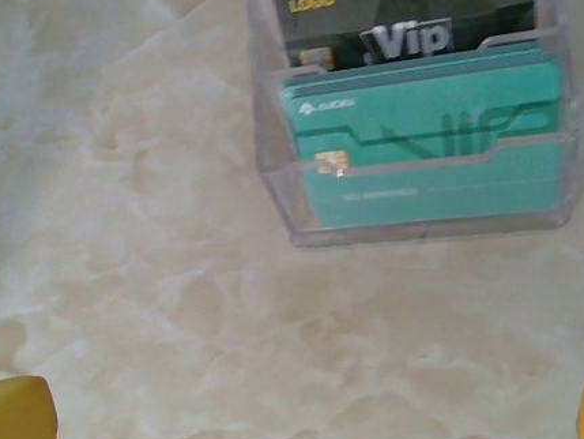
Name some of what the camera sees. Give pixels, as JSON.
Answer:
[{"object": "clear stand", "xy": [275, 176]}]

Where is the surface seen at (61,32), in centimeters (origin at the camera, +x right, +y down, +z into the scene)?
(-12.6, -10.2, 29.3)

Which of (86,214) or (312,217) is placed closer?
(312,217)

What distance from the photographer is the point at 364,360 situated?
0.20m

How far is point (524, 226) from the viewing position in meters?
0.19

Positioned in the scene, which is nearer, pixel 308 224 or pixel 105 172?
pixel 308 224

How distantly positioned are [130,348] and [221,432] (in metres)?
0.05

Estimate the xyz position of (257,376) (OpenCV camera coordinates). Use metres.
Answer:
(-0.013, 0.061, 0.212)

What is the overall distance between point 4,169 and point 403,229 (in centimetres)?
20.7

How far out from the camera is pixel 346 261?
21.3cm

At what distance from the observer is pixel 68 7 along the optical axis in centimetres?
29.6

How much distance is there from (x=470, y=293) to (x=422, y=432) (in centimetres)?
5.2

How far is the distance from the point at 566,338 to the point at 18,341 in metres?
0.23

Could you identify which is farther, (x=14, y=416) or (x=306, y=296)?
(x=306, y=296)

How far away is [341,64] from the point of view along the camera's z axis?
0.19 meters

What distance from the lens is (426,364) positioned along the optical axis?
7.64 inches

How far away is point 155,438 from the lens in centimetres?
21.9

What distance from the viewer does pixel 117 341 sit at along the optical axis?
0.23 metres
